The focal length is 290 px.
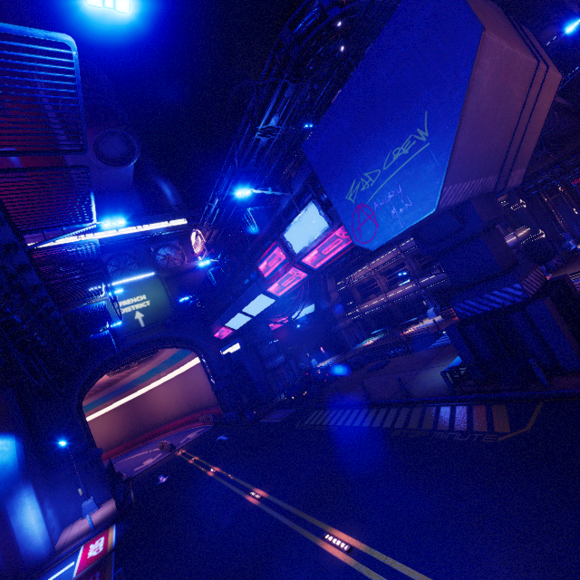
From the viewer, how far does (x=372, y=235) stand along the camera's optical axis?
1249 centimetres

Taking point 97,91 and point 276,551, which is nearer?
point 276,551

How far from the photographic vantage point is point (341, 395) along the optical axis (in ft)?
69.7

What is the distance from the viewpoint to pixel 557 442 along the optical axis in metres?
8.05

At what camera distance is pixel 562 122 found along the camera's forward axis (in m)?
21.6

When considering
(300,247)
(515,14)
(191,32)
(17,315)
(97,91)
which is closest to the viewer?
(17,315)

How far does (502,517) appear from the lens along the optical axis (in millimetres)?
6770

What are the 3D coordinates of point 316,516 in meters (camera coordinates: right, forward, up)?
(0.92, 9.96, -7.77)

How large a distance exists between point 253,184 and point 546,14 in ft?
101

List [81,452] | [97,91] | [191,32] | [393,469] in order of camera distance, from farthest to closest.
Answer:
[191,32] → [97,91] → [81,452] → [393,469]

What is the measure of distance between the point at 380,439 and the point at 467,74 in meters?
13.7

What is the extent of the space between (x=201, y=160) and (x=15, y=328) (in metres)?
47.4

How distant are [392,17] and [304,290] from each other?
14.1 meters

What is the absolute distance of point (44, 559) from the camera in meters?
17.4

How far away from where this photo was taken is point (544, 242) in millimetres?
30688

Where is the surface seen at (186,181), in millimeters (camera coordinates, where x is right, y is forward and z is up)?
(-20585, 57531, 21484)

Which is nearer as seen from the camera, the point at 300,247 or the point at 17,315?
the point at 17,315

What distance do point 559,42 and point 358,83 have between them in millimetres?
27186

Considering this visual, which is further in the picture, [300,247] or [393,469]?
[300,247]

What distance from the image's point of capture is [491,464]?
845 cm

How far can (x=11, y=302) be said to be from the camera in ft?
36.9

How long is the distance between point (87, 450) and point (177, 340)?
12.9 m

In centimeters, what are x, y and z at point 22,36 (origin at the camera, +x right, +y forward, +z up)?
(-3549, 3844, 3357)
